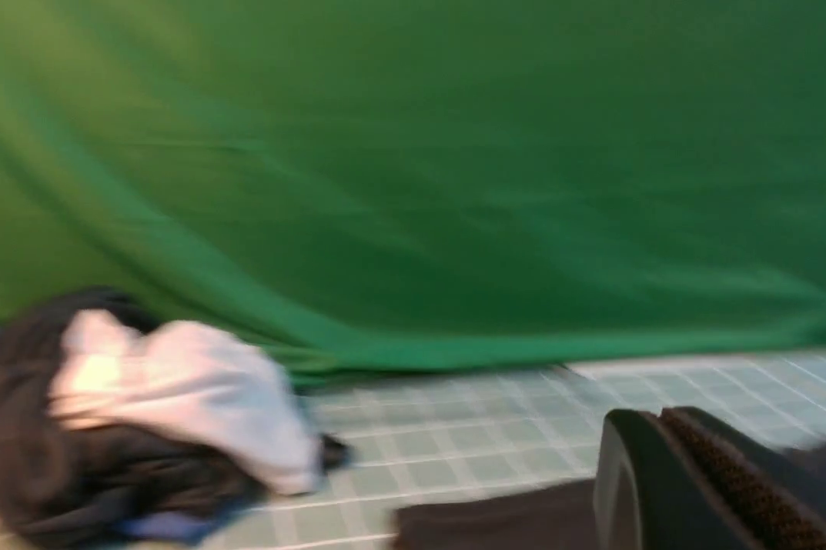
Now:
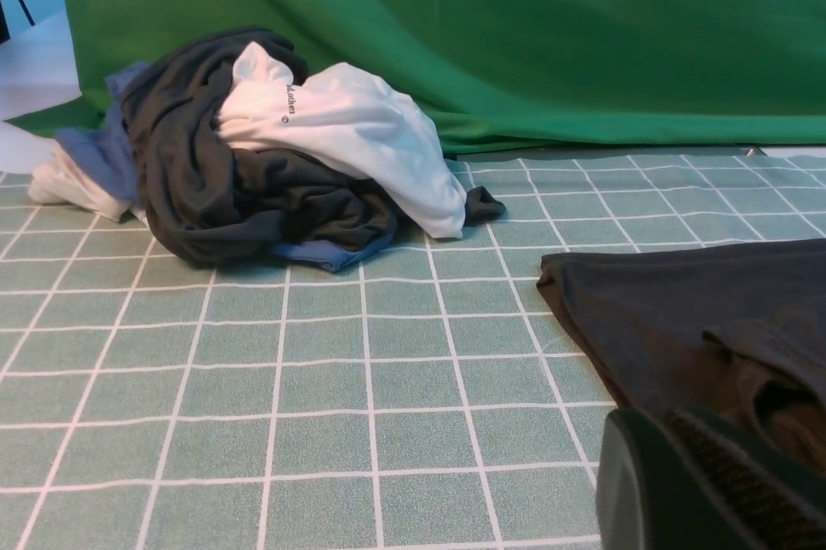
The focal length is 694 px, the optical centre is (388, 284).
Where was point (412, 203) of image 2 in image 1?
[260, 465]
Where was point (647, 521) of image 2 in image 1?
on the gripper
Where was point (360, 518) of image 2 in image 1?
out of view
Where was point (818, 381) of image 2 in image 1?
out of view
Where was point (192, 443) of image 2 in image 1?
out of view
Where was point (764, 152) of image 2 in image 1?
[576, 372]
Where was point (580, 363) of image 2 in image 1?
out of view
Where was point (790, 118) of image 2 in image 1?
[595, 340]
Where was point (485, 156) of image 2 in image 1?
[331, 390]
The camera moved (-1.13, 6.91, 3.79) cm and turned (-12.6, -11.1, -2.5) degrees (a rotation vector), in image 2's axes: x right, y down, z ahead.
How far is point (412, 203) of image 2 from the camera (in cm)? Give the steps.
In image 1: (260, 465)
Lens distortion: small
Without the rotation = (260, 465) rotated by (12.6, 11.1, 2.5) degrees = (394, 304)
Shift in y = 304 - 203 = 101 px
Pixels from centre = 304 - 284 = 20 px
Depth = (focal length * move down - pixels from centre * move ahead) / shift = (694 * 6.91 - 20 * 3.79) / 101 = (4795.54 - 75.8) / 101 = 4719.74 / 101 = 46.7 cm
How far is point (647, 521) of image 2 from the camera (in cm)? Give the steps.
In image 1: it moves with the camera, so can't triangulate
Depth ~ 8.9 cm
